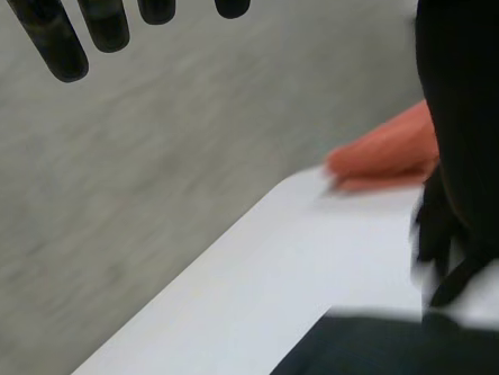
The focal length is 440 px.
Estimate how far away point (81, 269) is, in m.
0.63
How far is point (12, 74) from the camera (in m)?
0.61
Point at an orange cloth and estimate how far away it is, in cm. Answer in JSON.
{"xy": [397, 154], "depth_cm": 58.6}
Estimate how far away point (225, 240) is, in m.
0.79
